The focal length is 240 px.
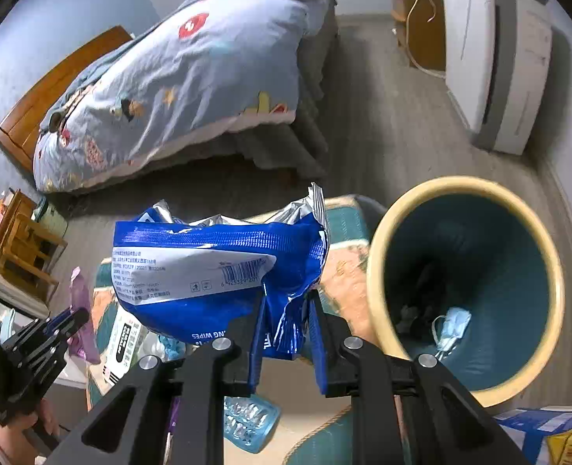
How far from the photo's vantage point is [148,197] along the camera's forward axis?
873 millimetres

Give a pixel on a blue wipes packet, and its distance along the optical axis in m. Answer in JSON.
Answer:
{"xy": [212, 266], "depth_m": 0.113}

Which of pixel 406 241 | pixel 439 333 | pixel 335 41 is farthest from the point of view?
pixel 335 41

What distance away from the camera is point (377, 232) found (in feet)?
0.768

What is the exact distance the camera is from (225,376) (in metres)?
0.064

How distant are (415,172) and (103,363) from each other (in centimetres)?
83.2

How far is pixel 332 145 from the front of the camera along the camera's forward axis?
710 millimetres

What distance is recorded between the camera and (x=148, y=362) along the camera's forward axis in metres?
0.063

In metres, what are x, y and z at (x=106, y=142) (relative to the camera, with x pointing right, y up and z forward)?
(-0.597, 0.307, 0.593)

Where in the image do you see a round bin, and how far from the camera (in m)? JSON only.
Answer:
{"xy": [381, 259], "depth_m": 0.220}

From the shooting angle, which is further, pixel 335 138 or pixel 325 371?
pixel 335 138

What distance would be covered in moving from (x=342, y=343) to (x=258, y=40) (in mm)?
396

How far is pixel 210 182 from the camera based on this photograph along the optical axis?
0.782 m

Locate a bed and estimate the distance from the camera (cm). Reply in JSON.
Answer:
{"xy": [181, 83], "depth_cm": 37.4}

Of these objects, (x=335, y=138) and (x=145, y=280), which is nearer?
(x=145, y=280)

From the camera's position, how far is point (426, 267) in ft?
1.167

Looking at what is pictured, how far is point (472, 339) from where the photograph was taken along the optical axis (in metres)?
0.300

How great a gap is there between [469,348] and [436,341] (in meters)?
0.070

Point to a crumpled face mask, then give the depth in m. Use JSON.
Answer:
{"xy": [453, 327], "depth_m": 0.340}

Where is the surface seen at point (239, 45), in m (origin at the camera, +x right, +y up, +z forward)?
(-0.072, 0.292, 0.286)

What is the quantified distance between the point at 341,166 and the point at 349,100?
1.275 feet
